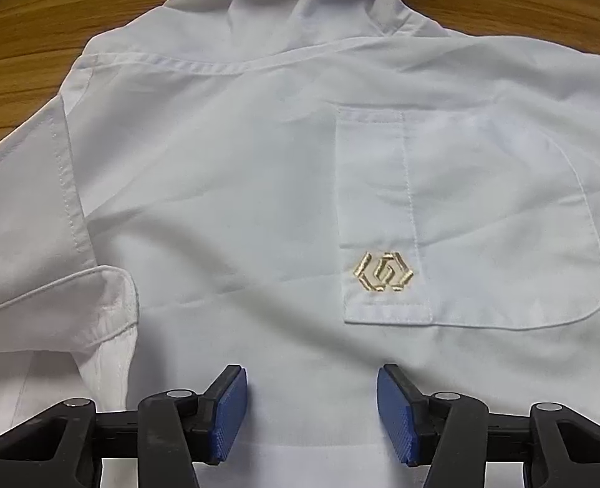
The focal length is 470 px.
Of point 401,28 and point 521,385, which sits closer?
point 521,385

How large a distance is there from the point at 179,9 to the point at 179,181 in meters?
0.150

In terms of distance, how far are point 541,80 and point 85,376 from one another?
0.260 m

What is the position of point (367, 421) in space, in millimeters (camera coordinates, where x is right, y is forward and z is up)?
(22, 147, -59)

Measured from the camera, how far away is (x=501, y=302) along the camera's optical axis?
16.4 centimetres

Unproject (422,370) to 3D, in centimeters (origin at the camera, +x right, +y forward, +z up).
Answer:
(4.2, 15.3, -4.4)

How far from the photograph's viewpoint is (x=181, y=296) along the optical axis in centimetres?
16.9

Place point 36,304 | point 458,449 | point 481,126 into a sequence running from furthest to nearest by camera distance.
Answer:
point 481,126 > point 36,304 > point 458,449

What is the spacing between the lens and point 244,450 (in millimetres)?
145

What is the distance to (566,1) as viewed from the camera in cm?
27.8

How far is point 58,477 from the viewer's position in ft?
0.199

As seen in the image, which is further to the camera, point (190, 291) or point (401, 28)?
point (401, 28)

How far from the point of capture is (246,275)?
17.2cm

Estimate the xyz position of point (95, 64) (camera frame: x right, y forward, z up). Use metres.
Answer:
(-0.109, 0.218, 0.095)

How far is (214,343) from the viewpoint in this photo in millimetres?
162

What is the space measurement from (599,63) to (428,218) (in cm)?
17.1

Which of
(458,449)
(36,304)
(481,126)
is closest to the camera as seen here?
(458,449)

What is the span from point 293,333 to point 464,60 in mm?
170

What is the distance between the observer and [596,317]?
0.513ft

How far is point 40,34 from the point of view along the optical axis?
0.293 meters

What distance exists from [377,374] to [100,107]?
0.172 meters

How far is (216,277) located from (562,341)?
13.4 centimetres
